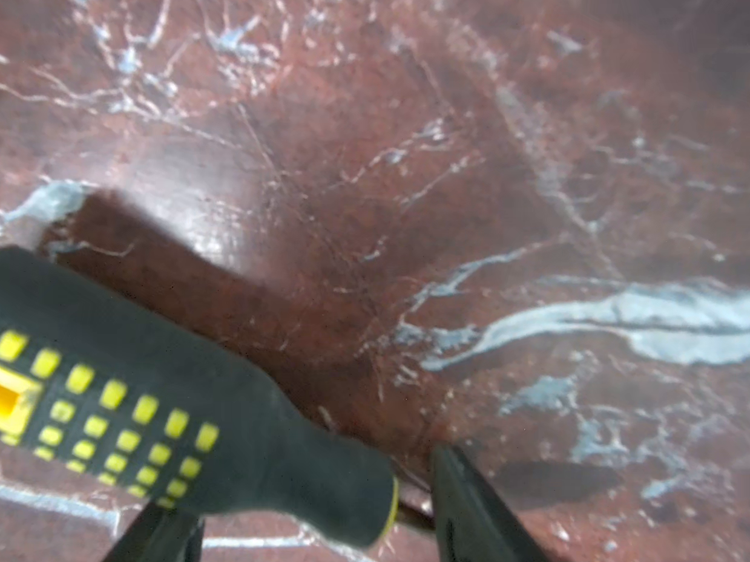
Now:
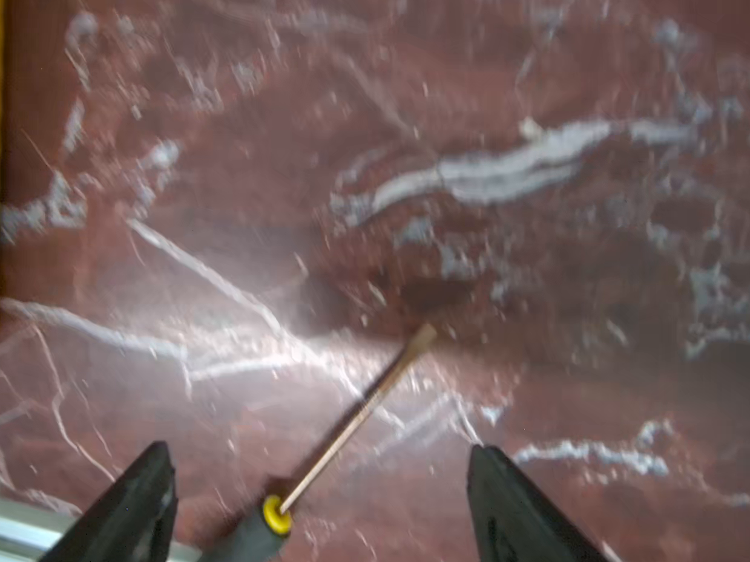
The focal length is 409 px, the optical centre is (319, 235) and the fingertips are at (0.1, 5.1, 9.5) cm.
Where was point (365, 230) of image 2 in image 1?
[453, 383]
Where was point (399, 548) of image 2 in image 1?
out of view
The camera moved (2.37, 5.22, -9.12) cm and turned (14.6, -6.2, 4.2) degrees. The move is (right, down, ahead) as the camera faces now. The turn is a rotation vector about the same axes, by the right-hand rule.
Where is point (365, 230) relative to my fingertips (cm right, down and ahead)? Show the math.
In image 1: (453, 383)
Lens distortion: small
Without the rotation = (453, 383) rotated by (-14.6, 6.2, -4.2) degrees = (545, 513)
Shift in y = 513 − 230 = 283 px
Pixels from centre = 513 − 235 = 278 px
Depth = (focal length × move down − pixels from centre × move ahead) ÷ shift = (409 × 5.22 − 278 × (-9.12)) ÷ 283 = (2134.98 − (-2535.36)) ÷ 283 = 4670.34 ÷ 283 = 16.5 cm
Right of the camera = (x − centre x) × depth ÷ focal length = (365 − 319) × 16.5 ÷ 409 = 1.9 cm
Down from the camera = (y − centre y) × depth ÷ focal length = (230 − 235) × 16.5 ÷ 409 = -0.2 cm
Offset = (right, down, depth) − fingertips = (1.9, -0.2, 16.5) − (0.1, 5.1, 9.5) = (1.8, -5.3, 7.0) cm
If I closed now, would that point be between the fingertips? no
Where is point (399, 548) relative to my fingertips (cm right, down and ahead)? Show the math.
In image 1: out of view, so can't triangulate
Depth ≈ 17.8 cm
Right of the camera ≈ 3.5 cm
Down from the camera ≈ 12.8 cm
Offset = (right, down, depth) − fingertips = (3.5, 12.8, 17.8) − (0.1, 5.1, 9.5) = (3.4, 7.7, 8.3) cm
If I closed now, would that point be between the fingertips? no
